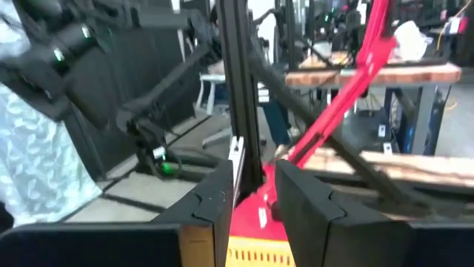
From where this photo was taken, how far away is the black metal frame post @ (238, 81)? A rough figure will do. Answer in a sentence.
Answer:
The black metal frame post @ (238, 81) lies at roughly 14 inches from the camera.
